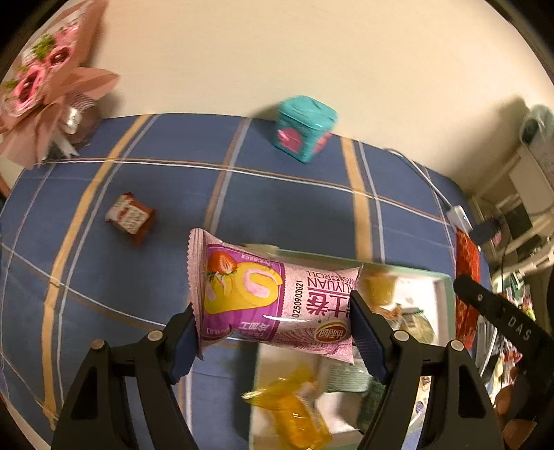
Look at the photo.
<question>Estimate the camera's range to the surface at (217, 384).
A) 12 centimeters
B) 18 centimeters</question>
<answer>B</answer>
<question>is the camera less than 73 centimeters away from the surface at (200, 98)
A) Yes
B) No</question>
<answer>A</answer>
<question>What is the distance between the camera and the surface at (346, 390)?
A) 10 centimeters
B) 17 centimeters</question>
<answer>B</answer>
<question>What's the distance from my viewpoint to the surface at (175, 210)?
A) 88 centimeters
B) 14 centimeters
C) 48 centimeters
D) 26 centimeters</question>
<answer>D</answer>
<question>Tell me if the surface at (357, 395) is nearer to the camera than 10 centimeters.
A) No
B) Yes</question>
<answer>A</answer>
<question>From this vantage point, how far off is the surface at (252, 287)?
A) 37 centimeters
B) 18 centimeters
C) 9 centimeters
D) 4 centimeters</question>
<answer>C</answer>
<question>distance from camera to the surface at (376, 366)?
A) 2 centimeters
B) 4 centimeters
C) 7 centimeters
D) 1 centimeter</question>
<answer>C</answer>
